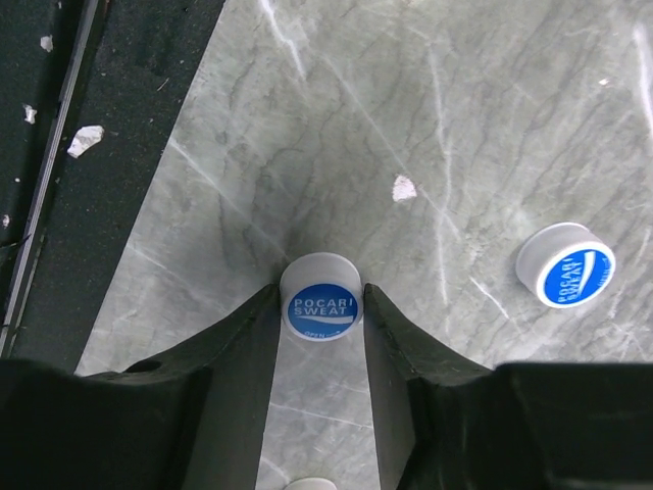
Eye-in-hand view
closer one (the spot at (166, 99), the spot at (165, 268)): spot at (166, 99)
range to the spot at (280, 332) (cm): 16.0
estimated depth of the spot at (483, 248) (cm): 15.1
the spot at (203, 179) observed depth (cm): 12.6
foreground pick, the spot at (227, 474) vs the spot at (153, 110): spot at (227, 474)
